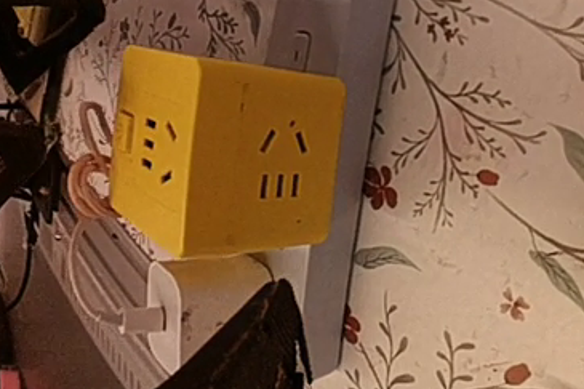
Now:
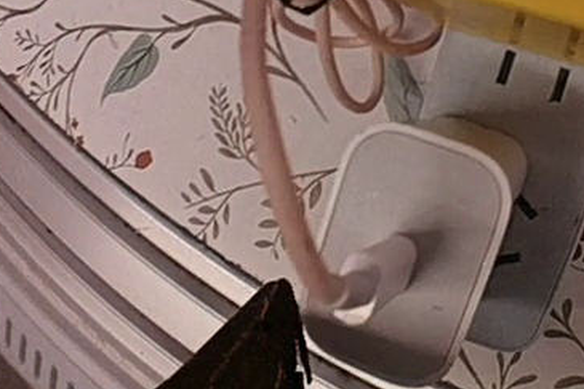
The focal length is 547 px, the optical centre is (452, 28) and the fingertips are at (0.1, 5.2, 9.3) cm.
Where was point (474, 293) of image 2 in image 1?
[177, 342]
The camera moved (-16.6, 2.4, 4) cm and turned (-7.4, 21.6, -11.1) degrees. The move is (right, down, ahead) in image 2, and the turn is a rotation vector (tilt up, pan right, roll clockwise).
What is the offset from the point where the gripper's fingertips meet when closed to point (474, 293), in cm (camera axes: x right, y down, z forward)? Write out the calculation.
Match in image 1: (177, 342)
Lens distortion: too large to triangulate
Depth by eye ~ 7.5 cm
Right of the camera ~ 0.3 cm
Down from the camera ~ 3.9 cm
Offset = (right, down, depth) - fingertips = (0.3, 3.9, 7.5) - (0.1, 5.2, 9.3) = (0.2, -1.3, -1.8) cm
Between the fingers? no
